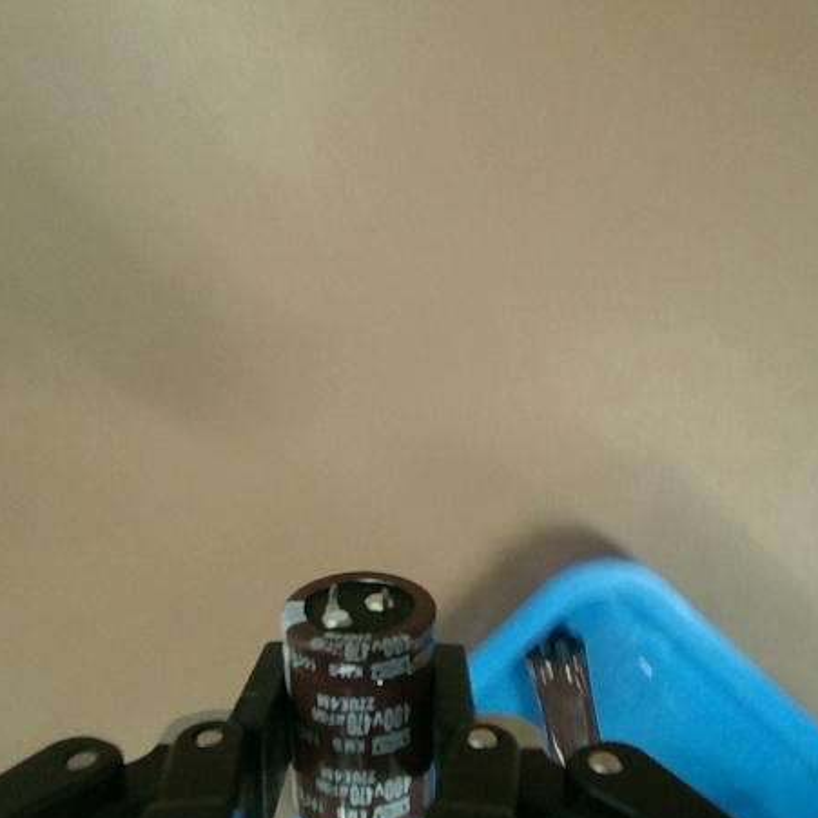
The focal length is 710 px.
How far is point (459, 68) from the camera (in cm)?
28.7
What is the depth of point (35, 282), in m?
0.309
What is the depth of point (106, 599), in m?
0.344
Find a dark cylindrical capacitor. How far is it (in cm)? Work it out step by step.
Location: (358, 626)
Endpoints: (294, 708), (430, 708)
Span in pixels = 430 − 294 = 136 px
Real span ≈ 2.7 cm
Depth = focal length × real span / span in pixels = 710 × 2.7 / 136 = 14.1 cm
